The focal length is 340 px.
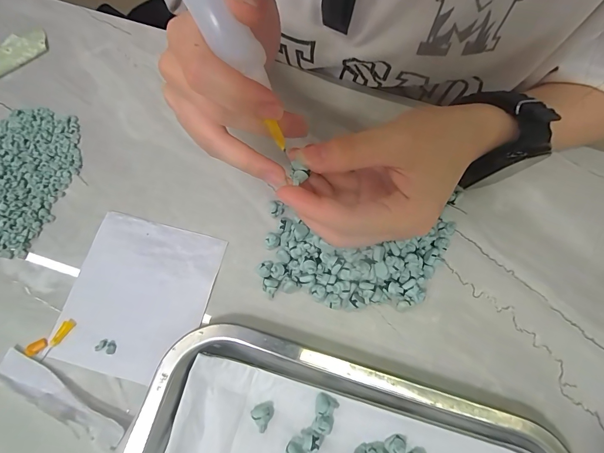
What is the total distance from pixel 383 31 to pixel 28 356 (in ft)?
1.073

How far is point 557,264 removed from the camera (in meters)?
0.267

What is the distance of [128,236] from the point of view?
0.849 ft

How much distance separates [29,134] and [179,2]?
191 mm

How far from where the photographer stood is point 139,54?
31.7cm

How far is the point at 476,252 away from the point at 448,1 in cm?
17.1

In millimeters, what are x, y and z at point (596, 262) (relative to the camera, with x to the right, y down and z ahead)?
(229, 28, 273)

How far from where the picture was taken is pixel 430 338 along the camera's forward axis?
24.4 cm

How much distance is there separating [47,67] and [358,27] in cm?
27.7

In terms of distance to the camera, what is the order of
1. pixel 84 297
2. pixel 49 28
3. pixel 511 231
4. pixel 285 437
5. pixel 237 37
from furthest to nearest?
pixel 49 28 > pixel 511 231 > pixel 84 297 > pixel 285 437 > pixel 237 37

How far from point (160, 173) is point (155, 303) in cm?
10.4

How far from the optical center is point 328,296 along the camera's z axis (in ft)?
0.802

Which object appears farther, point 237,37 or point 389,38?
point 389,38

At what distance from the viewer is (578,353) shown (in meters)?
0.246

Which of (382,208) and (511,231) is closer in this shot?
(382,208)

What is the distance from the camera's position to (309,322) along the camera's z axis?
24.9 cm

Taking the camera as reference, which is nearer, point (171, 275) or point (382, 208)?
point (382, 208)

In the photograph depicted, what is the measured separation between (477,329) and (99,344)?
266 millimetres

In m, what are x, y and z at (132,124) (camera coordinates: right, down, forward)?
(-0.145, -0.087, 0.289)

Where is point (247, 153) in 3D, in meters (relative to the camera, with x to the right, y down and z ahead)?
(-0.031, -0.040, 0.189)

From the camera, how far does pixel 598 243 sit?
0.915 ft

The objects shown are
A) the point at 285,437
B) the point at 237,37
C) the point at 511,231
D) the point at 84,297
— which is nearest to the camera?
the point at 237,37

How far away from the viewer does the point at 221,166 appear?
28.0 cm
